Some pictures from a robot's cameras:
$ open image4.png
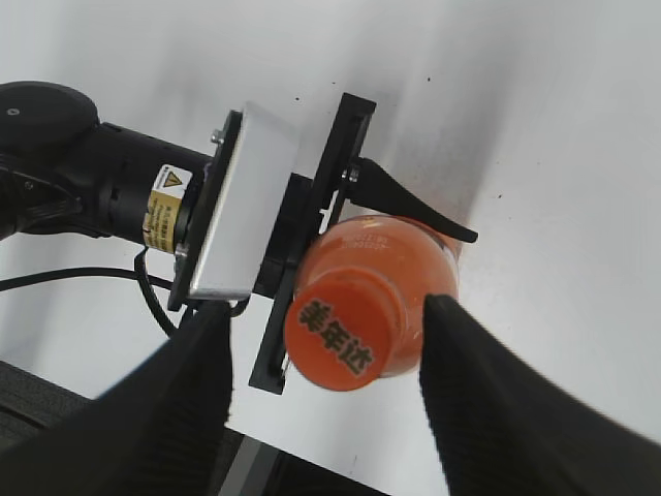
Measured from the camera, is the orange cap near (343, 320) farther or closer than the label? closer
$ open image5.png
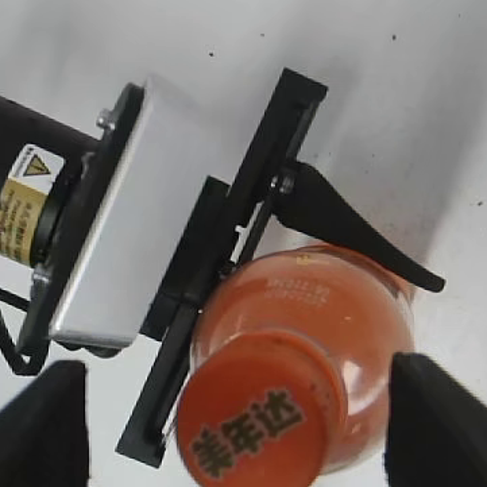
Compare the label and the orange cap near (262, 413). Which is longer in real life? the orange cap
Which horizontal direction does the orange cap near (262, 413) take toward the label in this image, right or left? left
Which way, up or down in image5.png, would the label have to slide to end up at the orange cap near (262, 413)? down
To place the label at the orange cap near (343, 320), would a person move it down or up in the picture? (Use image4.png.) down
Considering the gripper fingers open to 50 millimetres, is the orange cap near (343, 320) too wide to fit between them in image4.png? no
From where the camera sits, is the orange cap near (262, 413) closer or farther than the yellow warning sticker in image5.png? closer
